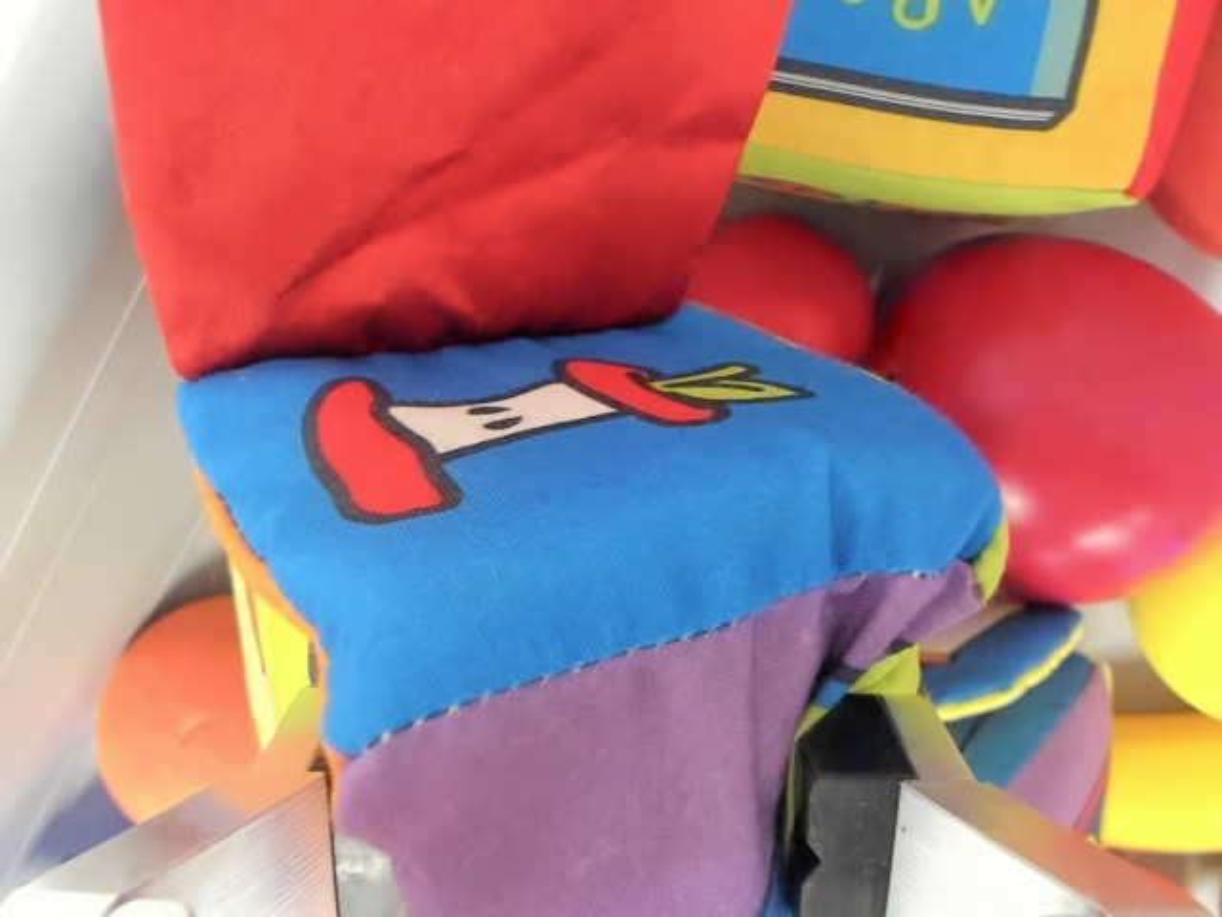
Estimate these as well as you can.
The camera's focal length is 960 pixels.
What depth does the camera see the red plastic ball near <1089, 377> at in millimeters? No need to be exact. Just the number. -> 179
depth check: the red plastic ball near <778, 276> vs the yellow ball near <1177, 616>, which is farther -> yellow ball
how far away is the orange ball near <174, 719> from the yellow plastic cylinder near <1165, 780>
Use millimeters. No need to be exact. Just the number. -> 239
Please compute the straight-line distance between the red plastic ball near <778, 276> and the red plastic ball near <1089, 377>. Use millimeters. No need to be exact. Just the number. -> 60
